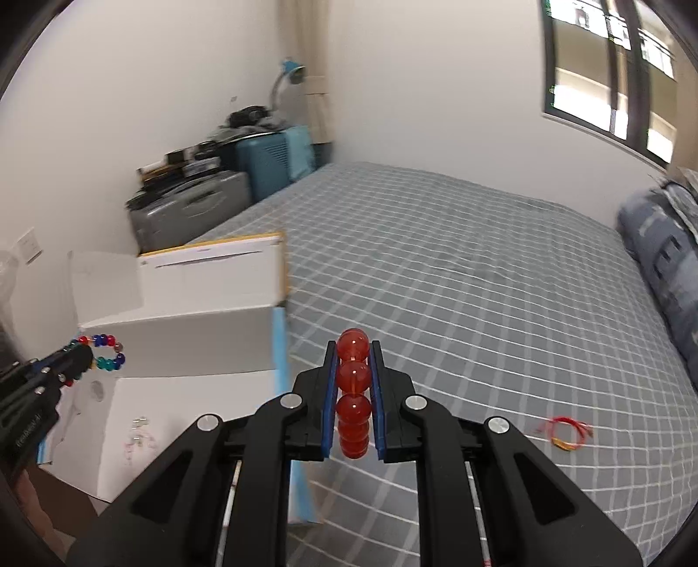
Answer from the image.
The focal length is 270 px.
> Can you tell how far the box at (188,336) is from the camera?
Close to 291 mm.
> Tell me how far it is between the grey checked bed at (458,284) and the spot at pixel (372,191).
Best guess: 561 mm.
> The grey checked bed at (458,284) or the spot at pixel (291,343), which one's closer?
The spot at pixel (291,343) is nearer.
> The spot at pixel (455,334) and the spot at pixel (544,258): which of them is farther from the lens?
The spot at pixel (544,258) is farther.
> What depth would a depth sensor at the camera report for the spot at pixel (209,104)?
About 824 mm from the camera.
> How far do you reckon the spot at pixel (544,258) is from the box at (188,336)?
My estimate is 869 mm.
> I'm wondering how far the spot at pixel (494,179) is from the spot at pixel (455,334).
865 mm
